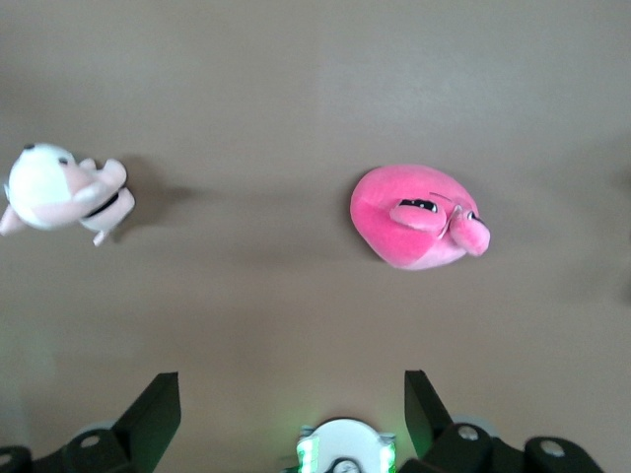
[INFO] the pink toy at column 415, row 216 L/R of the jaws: Right
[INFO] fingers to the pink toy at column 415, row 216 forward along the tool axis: 28.0 centimetres
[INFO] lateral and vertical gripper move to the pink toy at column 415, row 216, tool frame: Right: 12.5 centimetres, then up: 5.3 centimetres
